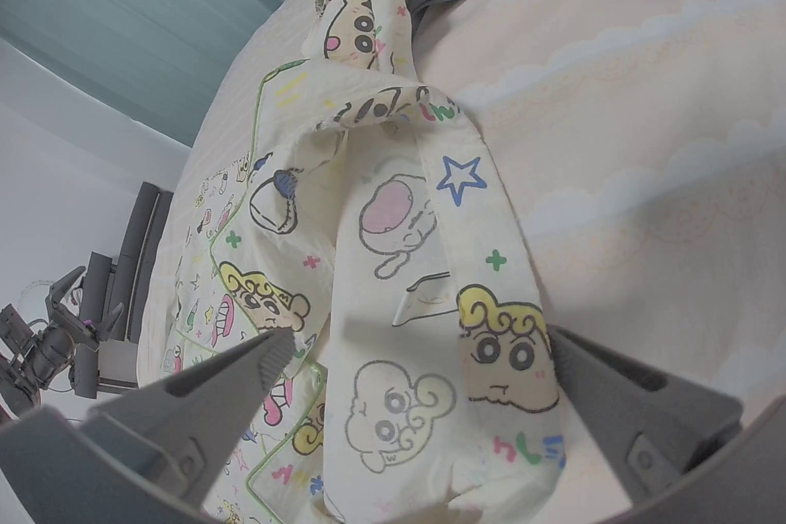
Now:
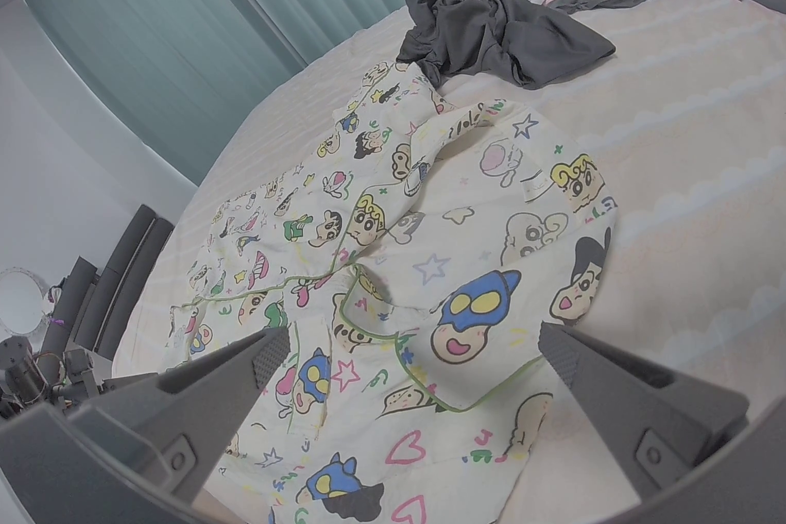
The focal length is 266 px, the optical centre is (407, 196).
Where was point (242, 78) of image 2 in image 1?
[218, 26]
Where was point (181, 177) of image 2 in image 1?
[177, 144]
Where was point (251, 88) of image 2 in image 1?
[229, 35]
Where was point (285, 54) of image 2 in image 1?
out of view
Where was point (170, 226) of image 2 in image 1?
[175, 196]
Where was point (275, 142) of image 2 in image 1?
[250, 96]
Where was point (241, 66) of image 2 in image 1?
[215, 13]
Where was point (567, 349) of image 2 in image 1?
on the gripper
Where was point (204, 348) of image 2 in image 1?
hidden
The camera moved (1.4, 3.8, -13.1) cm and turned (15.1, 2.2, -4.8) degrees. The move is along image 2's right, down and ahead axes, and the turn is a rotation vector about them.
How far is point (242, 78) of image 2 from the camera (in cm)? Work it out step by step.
Match in image 1: (218, 26)
Lens distortion: too large to triangulate
Depth ≈ 145.6 cm
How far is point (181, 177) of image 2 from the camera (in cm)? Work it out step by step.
Match in image 1: (177, 144)
Lens distortion: too large to triangulate
Depth ≈ 197.8 cm
